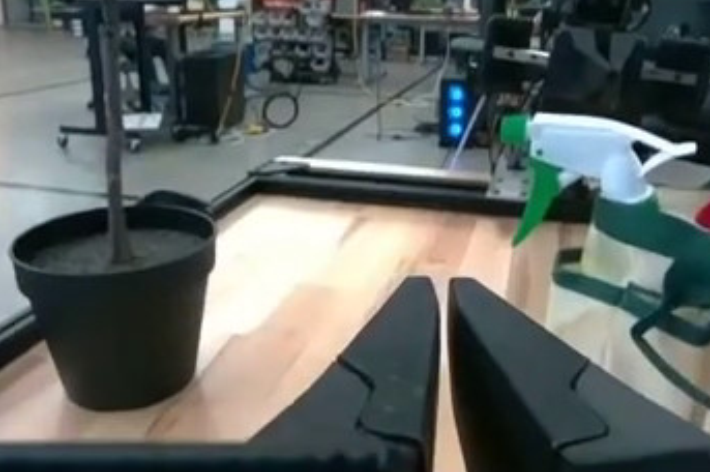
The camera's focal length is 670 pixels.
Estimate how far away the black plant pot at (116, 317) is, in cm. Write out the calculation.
True size ≈ 9.4 cm
Edge pixels: (35, 317), (204, 300)
Size in the image = √((204 - 35)² + (317 - 300)²) = 170 px
Distance from the camera = focal length × true size / size in the image = 670 × 9.4 / 170 = 37.0 cm
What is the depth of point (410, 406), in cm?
6.5
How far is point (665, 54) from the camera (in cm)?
58.5
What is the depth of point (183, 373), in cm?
40.9
